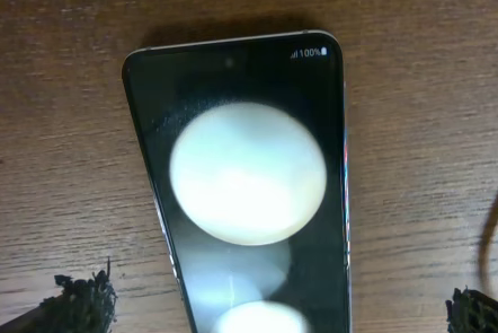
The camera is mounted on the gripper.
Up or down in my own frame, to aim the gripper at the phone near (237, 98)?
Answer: Up
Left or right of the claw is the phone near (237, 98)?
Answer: Left
